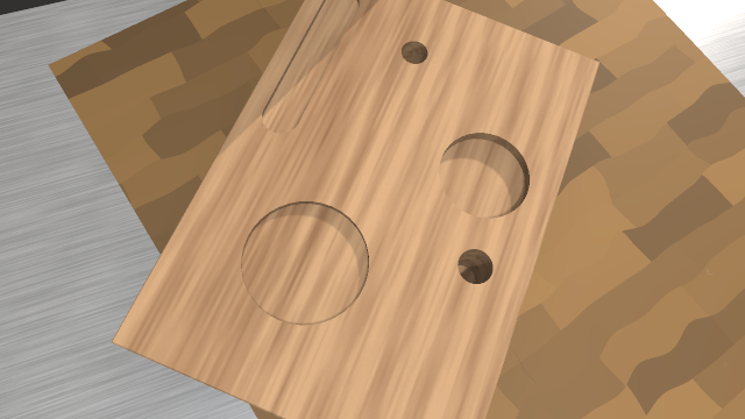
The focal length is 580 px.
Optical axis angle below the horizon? 70°.
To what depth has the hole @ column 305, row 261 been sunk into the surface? 0.3 cm.
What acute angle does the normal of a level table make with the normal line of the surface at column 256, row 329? 0°.
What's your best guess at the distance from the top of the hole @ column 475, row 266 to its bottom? 2.8 cm.
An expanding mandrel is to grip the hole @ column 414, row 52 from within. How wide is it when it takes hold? 1.2 cm.
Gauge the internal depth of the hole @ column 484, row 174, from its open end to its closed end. 0.6 cm.
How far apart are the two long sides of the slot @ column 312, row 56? 1.6 cm.
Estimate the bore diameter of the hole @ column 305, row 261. 4.9 cm.
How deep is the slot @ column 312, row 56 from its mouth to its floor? 0.3 cm.
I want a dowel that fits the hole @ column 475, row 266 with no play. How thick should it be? 1.4 cm.
